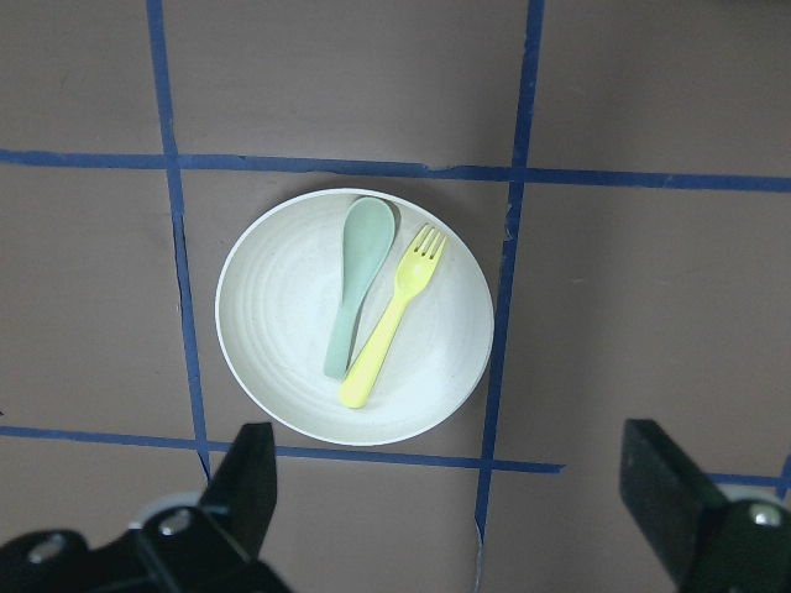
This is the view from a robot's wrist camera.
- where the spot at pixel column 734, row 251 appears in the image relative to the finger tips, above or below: above
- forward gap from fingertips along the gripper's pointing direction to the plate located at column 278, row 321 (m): 0.270
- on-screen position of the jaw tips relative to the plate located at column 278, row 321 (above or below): below
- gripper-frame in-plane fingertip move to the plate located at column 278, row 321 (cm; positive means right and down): -11.3, 3.8
